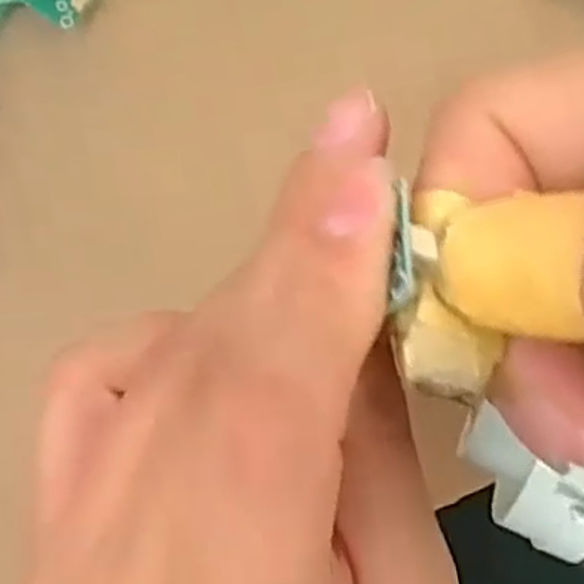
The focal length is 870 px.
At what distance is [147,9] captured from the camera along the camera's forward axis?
0.850 feet

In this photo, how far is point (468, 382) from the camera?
0.402ft

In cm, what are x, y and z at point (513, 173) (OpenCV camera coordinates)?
(3.1, -1.7, 12.4)

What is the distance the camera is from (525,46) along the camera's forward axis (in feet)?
0.796

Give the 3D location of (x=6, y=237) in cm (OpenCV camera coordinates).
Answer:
(-8.5, -1.6, 25.8)

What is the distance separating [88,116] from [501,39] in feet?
0.398

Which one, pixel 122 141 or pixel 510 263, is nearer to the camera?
pixel 510 263

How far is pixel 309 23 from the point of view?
25.6 centimetres

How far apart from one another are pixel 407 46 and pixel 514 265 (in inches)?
5.96

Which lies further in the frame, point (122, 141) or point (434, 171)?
point (122, 141)

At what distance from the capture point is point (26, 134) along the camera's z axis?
0.257m

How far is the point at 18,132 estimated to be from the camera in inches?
10.14

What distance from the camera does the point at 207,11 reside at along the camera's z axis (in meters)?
0.258

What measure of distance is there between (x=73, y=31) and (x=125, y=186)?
1.96 inches

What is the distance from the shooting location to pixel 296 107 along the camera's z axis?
0.251 metres

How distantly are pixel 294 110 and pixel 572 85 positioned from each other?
13.9 cm

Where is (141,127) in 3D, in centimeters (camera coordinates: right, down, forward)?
(-4.4, -4.9, 25.6)

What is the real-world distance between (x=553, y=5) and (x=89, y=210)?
0.474 feet

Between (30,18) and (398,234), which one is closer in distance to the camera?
(398,234)

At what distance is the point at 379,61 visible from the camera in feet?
0.821

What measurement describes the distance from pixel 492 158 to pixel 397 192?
0.014 metres
